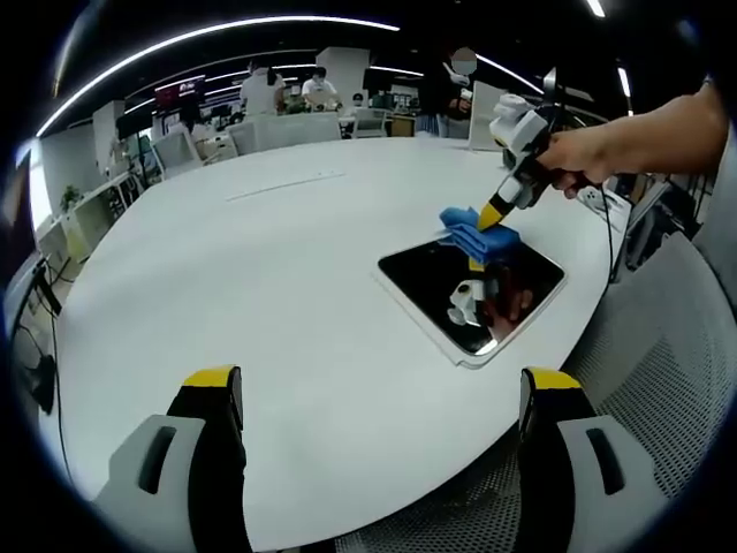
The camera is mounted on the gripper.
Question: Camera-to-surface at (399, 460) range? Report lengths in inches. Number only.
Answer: 5.4

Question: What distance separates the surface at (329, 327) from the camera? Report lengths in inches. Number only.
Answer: 9.0

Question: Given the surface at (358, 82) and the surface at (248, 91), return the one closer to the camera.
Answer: surface at (248, 91)

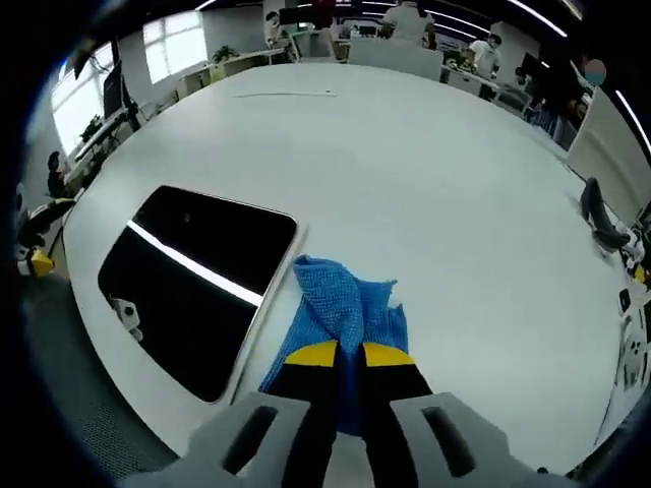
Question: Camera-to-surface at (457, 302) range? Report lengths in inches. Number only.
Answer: 5.6

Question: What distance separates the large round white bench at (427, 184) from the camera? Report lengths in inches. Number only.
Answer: 8.4

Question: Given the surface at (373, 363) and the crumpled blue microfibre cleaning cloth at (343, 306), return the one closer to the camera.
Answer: surface at (373, 363)

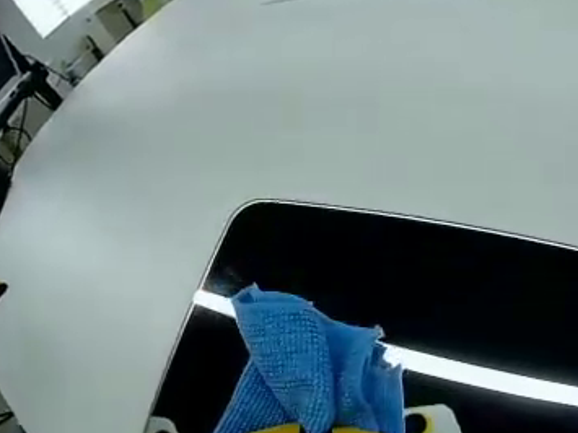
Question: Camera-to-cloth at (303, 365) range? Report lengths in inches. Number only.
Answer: 4.0

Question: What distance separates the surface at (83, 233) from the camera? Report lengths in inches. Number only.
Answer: 10.4

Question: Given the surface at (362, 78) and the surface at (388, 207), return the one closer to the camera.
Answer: surface at (388, 207)

